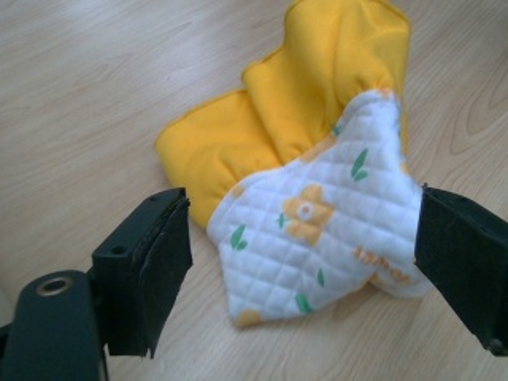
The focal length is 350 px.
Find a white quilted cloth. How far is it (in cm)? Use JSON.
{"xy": [311, 226], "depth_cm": 17.3}
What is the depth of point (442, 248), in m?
0.089
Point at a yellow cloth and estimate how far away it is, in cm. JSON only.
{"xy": [248, 130], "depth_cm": 21.7}
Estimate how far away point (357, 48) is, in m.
0.168
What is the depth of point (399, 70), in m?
0.170
